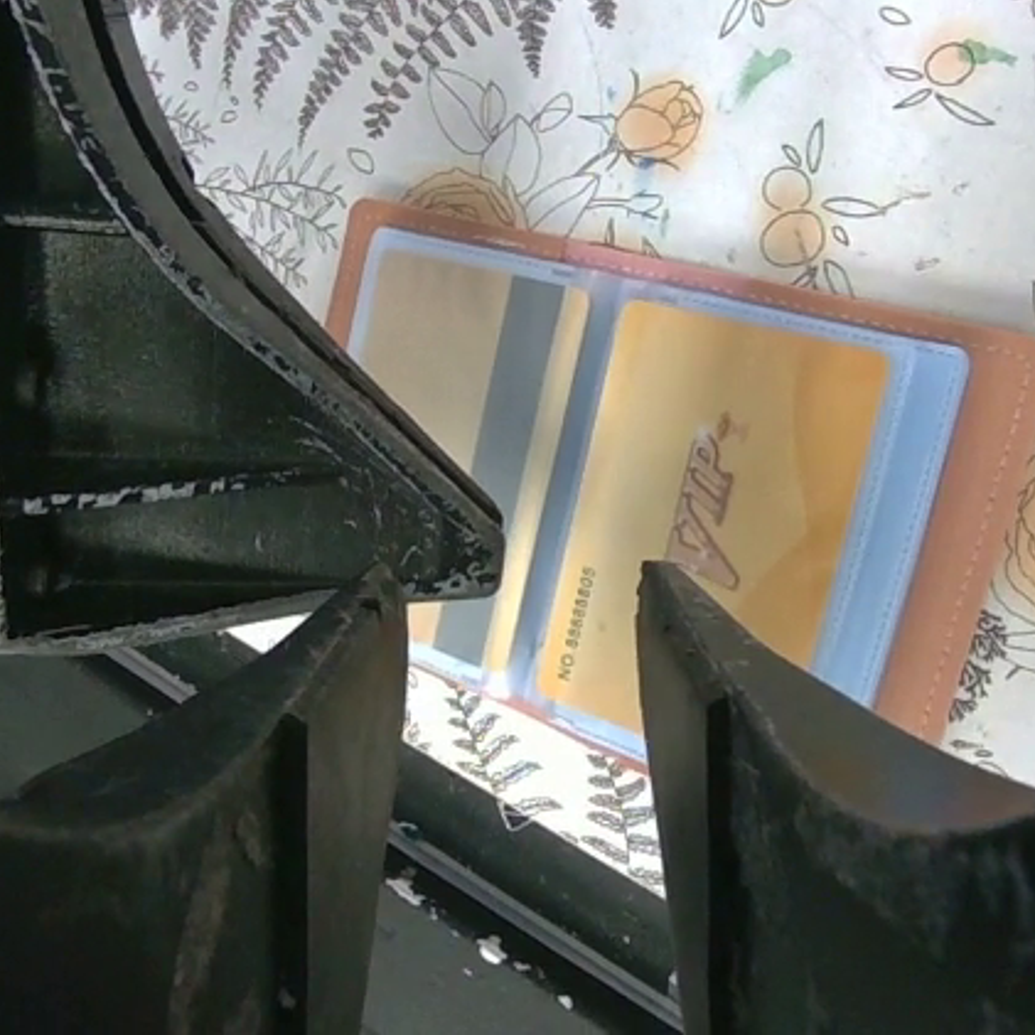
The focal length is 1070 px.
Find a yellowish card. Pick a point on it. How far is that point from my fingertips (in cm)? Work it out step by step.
Where the fingertips would meet: at (520, 588), depth: about 14.9 cm
Yellowish card: at (736, 419), depth: about 20.7 cm
Forward = object depth - fingertip depth = 20.7 - 14.9 = 5.8 cm
Right of the fingertips: about 4.2 cm
Down from the fingertips: about -2.6 cm
Straight-line distance = sqrt(forward^2 + right^2 + down^2) = sqrt(5.8^2 + 4.2^2 + (-2.6)^2) = 7.6 cm
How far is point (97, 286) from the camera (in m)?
0.14
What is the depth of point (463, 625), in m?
0.24
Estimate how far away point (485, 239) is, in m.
0.24
